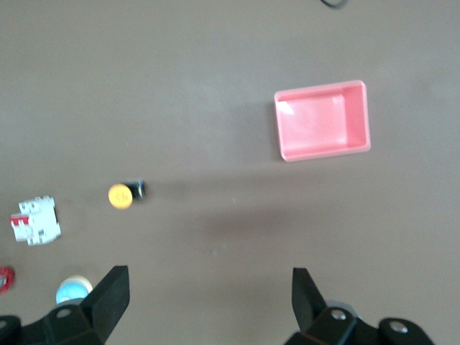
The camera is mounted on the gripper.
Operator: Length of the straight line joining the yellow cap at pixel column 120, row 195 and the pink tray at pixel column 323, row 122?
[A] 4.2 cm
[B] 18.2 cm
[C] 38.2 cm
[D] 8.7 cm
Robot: [C] 38.2 cm
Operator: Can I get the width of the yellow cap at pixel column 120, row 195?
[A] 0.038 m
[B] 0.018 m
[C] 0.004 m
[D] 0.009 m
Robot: [A] 0.038 m
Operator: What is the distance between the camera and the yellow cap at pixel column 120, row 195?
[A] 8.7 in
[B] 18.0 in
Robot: [B] 18.0 in
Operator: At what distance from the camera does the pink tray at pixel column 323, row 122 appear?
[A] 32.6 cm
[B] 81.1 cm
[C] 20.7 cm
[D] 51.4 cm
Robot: [D] 51.4 cm
